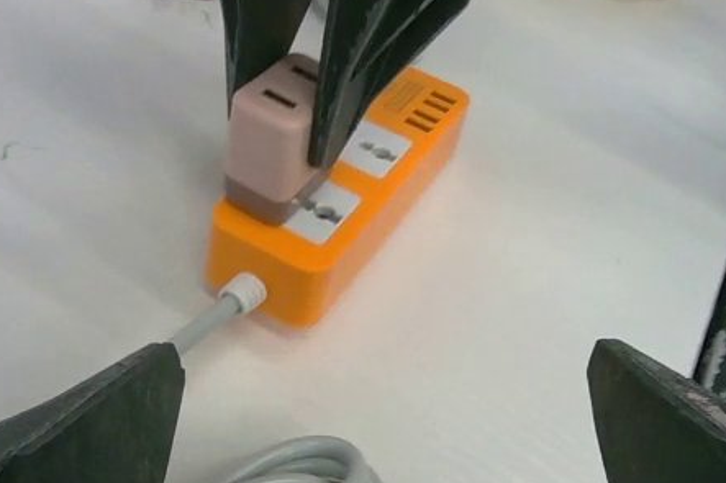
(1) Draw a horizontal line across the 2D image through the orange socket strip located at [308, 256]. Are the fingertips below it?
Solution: Yes.
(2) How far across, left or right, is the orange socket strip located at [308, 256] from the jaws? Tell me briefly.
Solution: It's 1.1 inches to the left.
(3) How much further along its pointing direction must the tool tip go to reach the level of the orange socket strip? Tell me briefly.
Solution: 3.2 inches.
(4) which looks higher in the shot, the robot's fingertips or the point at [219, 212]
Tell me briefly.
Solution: The point at [219, 212] is higher in the shot.
